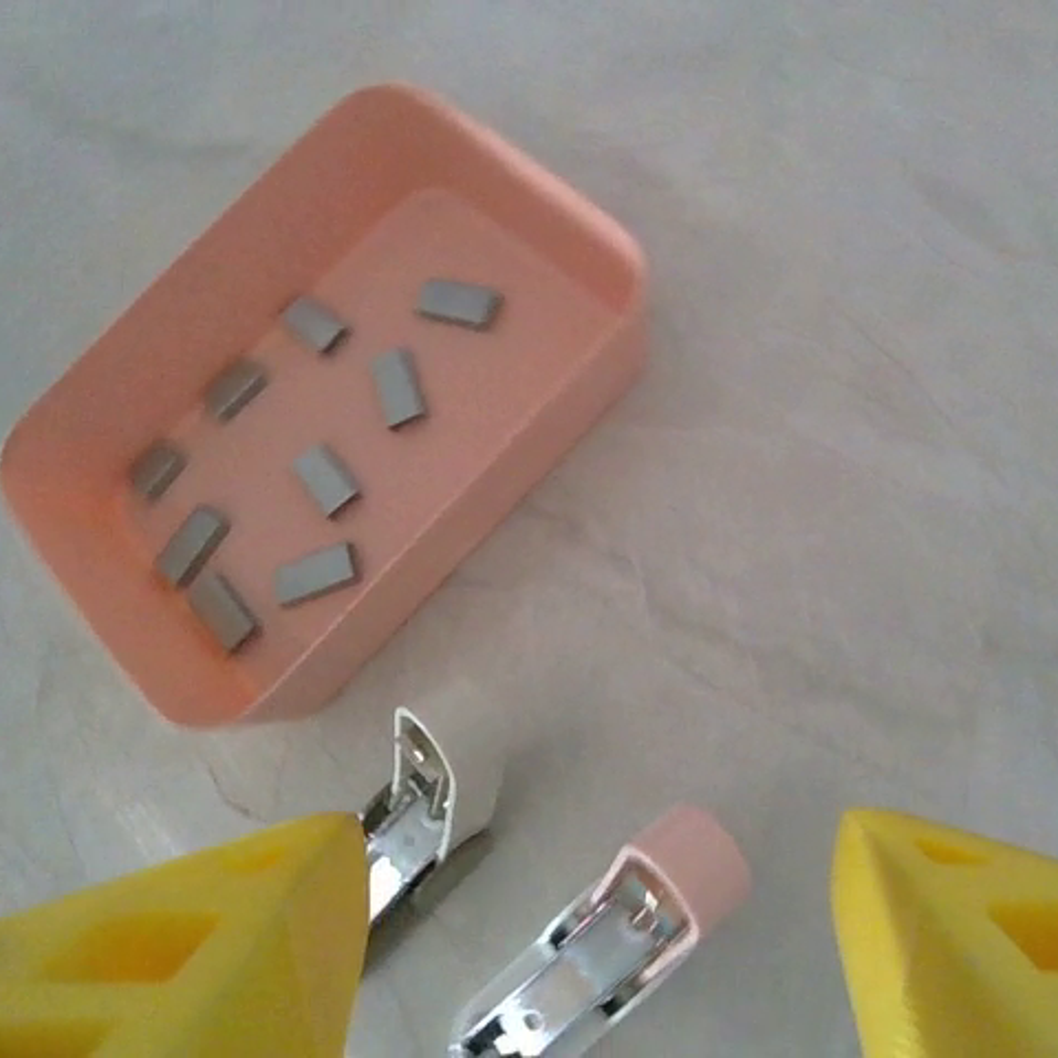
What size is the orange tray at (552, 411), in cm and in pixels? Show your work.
True size ≈ 18.3 cm
Opposite edges: (100, 636), (550, 173)
Size in the image = sqrt((550 - 100)^2 + (636 - 173)^2) = 646 px
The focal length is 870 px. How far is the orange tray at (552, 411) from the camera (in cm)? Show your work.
Depth = focal length * true size / size in the image = 870 * 18.3 / 646 = 24.6 cm
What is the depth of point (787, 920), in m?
0.218
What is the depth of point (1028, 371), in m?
0.244
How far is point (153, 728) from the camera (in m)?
0.274
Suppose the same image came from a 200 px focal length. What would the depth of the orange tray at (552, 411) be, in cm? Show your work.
Depth = focal length * true size / size in the image = 200 * 18.3 / 646 = 5.7 cm
